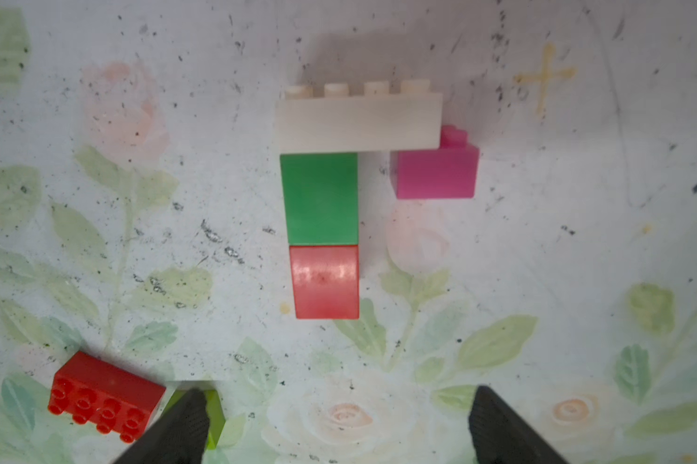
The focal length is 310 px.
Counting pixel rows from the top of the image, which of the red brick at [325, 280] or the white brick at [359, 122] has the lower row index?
the white brick
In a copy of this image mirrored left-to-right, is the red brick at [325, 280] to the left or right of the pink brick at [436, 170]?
right
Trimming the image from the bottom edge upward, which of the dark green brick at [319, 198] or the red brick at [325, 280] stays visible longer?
the dark green brick
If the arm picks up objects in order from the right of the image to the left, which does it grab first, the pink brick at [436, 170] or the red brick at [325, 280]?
the pink brick
